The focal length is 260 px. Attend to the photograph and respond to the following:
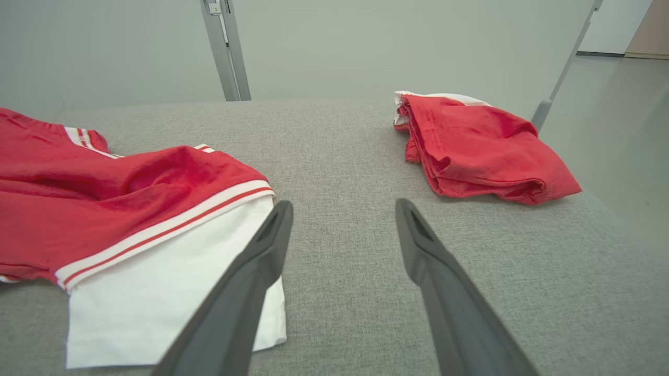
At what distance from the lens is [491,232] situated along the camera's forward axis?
21.5 cm

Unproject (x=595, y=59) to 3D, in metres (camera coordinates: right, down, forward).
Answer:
(2.665, -1.304, 2.445)

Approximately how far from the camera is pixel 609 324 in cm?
16.5

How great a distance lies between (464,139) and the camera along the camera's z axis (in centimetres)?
25.2

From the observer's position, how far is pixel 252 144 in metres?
0.306

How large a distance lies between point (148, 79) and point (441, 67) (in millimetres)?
835

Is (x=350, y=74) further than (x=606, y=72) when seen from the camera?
No

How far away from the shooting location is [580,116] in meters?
1.340

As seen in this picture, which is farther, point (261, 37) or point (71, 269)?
point (261, 37)

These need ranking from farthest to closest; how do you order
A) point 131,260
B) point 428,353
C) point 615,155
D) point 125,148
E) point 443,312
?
point 615,155, point 125,148, point 131,260, point 428,353, point 443,312

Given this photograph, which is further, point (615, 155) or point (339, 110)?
point (615, 155)

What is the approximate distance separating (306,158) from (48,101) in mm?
932

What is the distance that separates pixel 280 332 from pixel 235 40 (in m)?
0.732

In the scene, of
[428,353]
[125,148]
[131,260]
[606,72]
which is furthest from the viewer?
[606,72]

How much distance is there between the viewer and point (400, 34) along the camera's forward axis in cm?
68.2

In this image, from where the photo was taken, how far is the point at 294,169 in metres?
0.272

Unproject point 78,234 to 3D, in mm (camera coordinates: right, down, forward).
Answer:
(-183, 34, 176)

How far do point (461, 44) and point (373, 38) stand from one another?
250mm

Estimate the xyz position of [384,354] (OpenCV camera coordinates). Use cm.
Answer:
(3.1, 10.1, 15.3)

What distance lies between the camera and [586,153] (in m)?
1.067

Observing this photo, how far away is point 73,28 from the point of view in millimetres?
604

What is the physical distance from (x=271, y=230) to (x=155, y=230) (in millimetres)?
147

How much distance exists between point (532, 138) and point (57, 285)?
0.444 m
